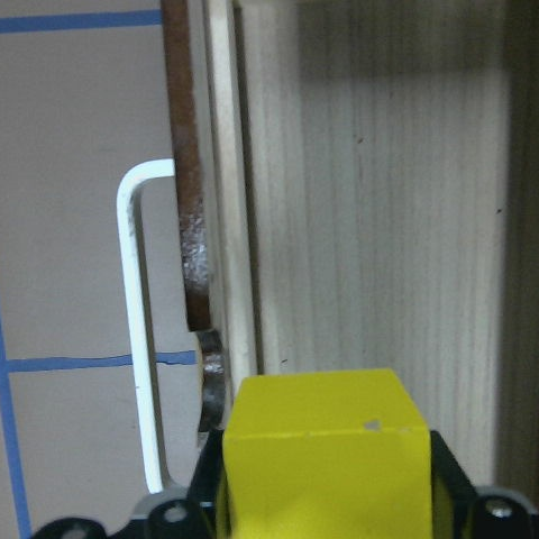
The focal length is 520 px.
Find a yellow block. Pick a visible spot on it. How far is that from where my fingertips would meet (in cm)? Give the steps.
Where the fingertips would meet: pixel (321, 458), depth ≈ 16.0 cm
Yellow block: pixel (327, 449), depth ≈ 12.8 cm
Ahead = object depth - fingertip depth = 12.8 - 16.0 = -3.2 cm
Right of the fingertips ≈ -0.1 cm
Down from the fingertips ≈ -1.4 cm
Total distance = sqrt(ahead^2 + right^2 + down^2) = sqrt((-3.2)^2 + (-0.1)^2 + (-1.4)^2) = 3.5 cm
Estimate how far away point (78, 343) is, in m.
0.395
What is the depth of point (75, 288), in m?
0.388
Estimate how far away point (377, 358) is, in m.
0.268
